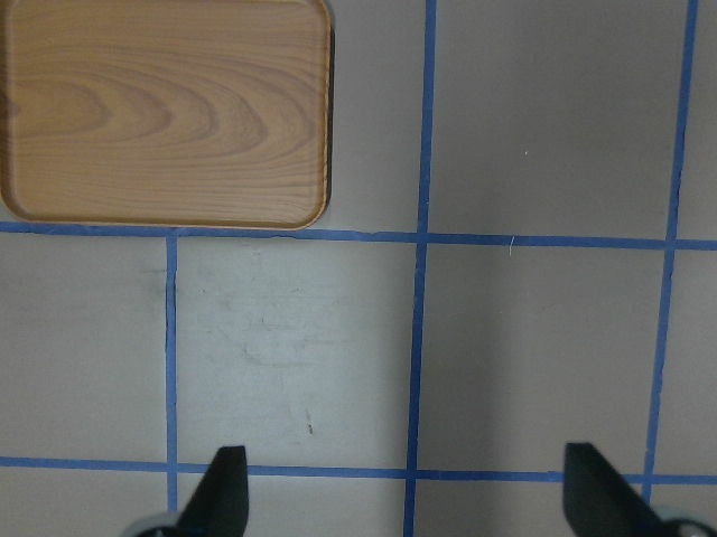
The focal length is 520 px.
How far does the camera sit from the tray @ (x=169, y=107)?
About 19.1 inches.
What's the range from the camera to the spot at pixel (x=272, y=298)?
About 19.9 inches.
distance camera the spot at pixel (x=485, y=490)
About 20.7 inches.
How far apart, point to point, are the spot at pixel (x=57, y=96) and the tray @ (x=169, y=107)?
About 4.1 inches.
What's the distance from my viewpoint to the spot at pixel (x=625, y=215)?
About 19.7 inches.
